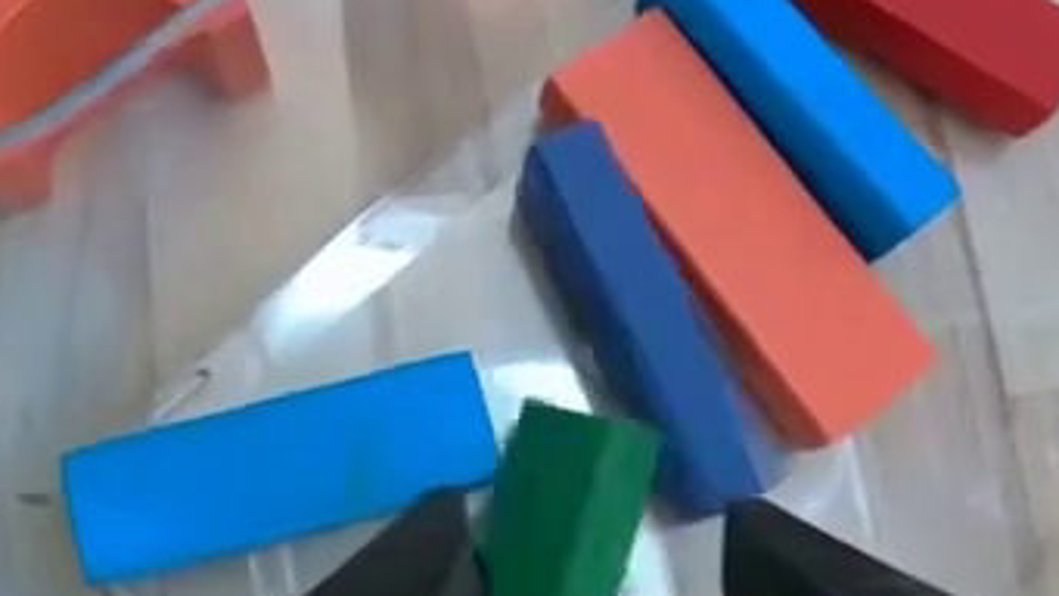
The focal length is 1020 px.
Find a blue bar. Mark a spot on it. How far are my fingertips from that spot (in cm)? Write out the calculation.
Where the fingertips would meet: at (610, 534), depth ≈ 10.9 cm
Blue bar: at (302, 464), depth ≈ 18.4 cm
Ahead = object depth − fingertip depth = 18.4 − 10.9 = 7.5 cm
Right of the fingertips ≈ -4.8 cm
Down from the fingertips ≈ 0.0 cm
Total distance = √(ahead² + right² + down²) = √(7.5² + (-4.8)² + 0.0²) = 8.9 cm
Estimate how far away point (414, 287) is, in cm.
21.1
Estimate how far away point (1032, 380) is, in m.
0.22
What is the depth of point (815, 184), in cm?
20.3
